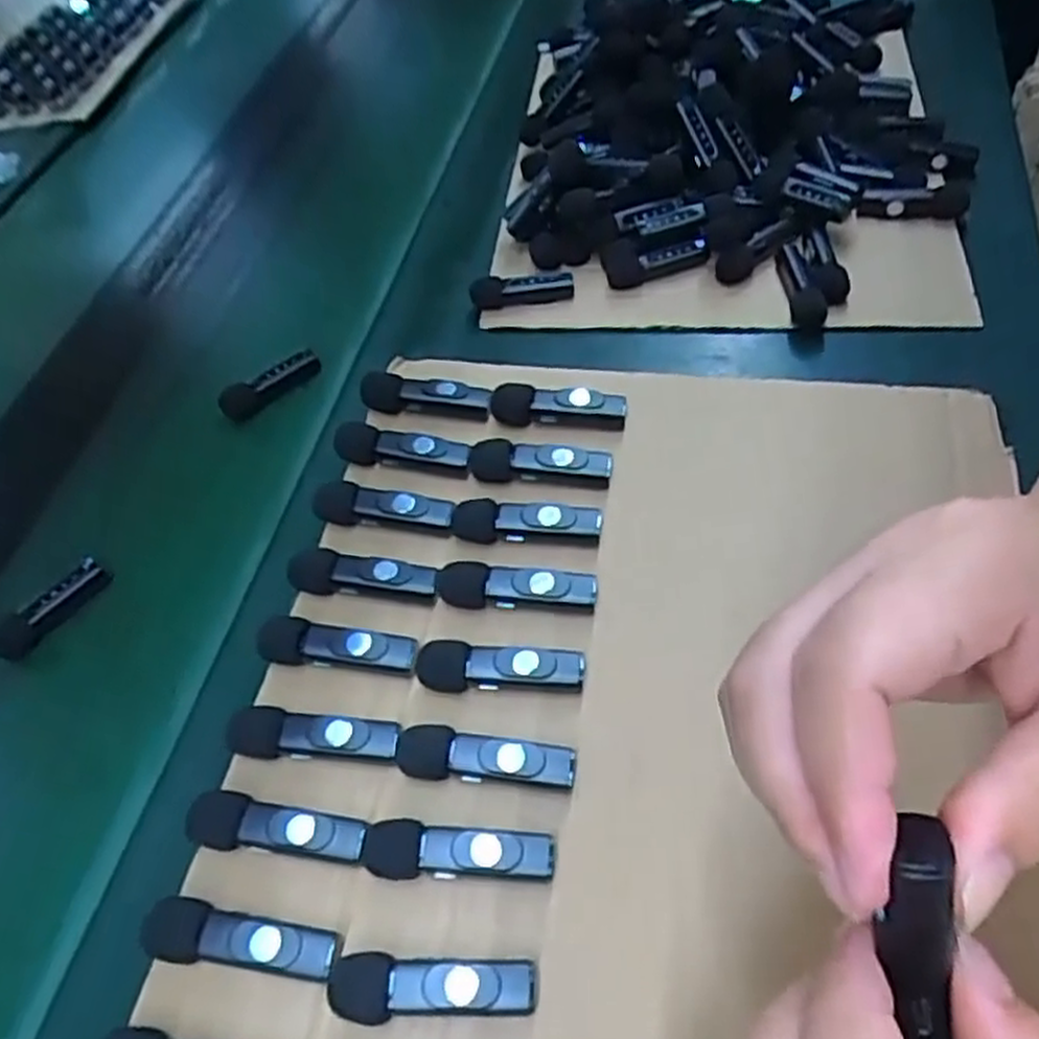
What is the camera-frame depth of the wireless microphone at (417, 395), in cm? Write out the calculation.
Edges: (360, 389), (489, 403)
True size parallel to the image plane ≈ 6.5 cm
Apparent size = sqrt((489 - 360)^2 + (403 - 389)^2) = 130 px
Focal length ≈ 830 px
Distance from the camera = focal length * true size / apparent size = 830 * 6.5 / 130 = 41.5 cm
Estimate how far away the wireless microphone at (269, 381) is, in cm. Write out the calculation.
Edges: (221, 411), (320, 362)
True size parallel to the image plane ≈ 7.0 cm
Apparent size = sqrt((320 - 221)^2 + (411 - 362)^2) = 110 px
Distance from the camera = focal length * true size / apparent size = 830 * 7.0 / 110 = 52.8 cm
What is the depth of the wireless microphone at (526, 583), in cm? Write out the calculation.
Edges: (436, 584), (597, 587)
True size parallel to the image plane ≈ 6.7 cm
Apparent size = sqrt((597 - 436)^2 + (587 - 584)^2) = 161 px
Distance from the camera = focal length * true size / apparent size = 830 * 6.7 / 161 = 34.5 cm
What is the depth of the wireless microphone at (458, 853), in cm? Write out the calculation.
Edges: (361, 848), (555, 851)
True size parallel to the image plane ≈ 6.7 cm
Apparent size = sqrt((555 - 361)^2 + (851 - 848)^2) = 194 px
Distance from the camera = focal length * true size / apparent size = 830 * 6.7 / 194 = 28.7 cm
